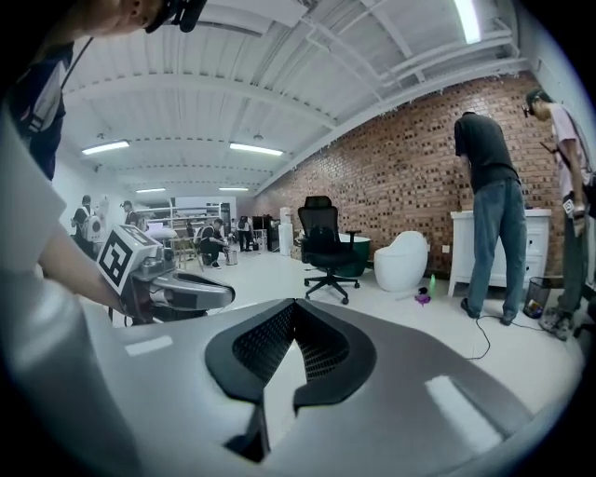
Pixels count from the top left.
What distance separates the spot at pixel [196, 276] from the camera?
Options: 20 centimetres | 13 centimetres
20 centimetres
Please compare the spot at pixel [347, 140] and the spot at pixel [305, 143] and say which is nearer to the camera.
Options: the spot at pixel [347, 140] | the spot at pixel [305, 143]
the spot at pixel [347, 140]
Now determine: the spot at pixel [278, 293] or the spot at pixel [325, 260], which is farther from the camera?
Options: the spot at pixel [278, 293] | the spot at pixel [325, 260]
the spot at pixel [278, 293]
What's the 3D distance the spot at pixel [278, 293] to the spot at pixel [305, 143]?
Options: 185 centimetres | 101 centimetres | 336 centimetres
336 centimetres
